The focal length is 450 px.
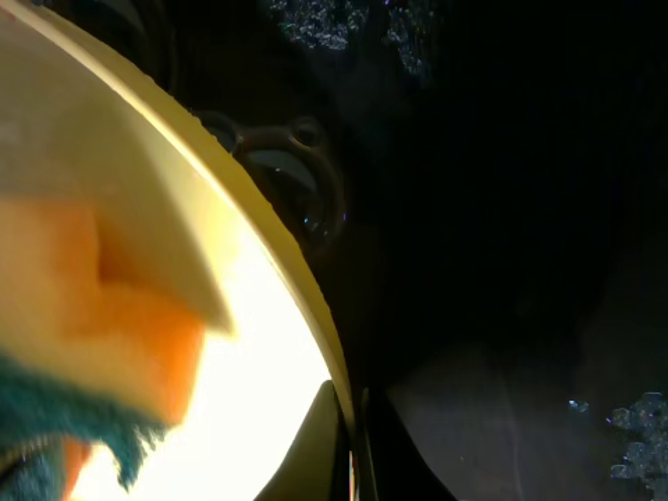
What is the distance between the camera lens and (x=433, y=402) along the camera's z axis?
10.3 centimetres

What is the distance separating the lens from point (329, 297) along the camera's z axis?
103mm

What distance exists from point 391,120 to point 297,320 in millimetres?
50

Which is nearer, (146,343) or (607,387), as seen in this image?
(607,387)

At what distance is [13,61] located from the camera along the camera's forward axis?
94 mm

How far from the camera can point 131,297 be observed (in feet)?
0.363

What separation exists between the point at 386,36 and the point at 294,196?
35 millimetres

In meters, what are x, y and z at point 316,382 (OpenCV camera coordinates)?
(-0.004, 0.031, 0.108)

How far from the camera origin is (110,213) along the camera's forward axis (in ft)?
0.339

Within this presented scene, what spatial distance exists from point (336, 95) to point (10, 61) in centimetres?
7.1

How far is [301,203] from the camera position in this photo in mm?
92

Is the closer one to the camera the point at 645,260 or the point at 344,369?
the point at 645,260

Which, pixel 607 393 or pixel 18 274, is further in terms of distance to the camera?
pixel 18 274

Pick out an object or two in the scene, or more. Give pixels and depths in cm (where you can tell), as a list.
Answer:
- black tray [567,209]: 7.6 cm
- sponge [64,334]

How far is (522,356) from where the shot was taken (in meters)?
0.092

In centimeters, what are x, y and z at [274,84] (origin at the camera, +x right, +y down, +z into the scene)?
(-1.0, -2.9, 7.8)

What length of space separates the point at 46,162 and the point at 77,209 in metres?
0.012

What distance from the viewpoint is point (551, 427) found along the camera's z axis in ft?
0.321
